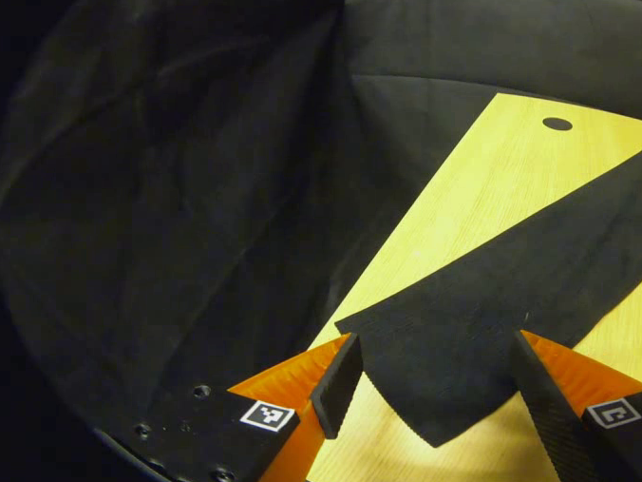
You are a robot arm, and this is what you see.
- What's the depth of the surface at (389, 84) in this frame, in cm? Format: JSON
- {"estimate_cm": 72.3}
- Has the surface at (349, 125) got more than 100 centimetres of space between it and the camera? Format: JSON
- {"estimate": false}
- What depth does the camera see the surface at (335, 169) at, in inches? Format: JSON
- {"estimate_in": 32.8}
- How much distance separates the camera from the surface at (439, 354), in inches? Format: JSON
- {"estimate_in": 7.0}
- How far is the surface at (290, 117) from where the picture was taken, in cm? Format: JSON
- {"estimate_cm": 63.9}
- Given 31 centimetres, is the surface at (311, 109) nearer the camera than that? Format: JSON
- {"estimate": false}
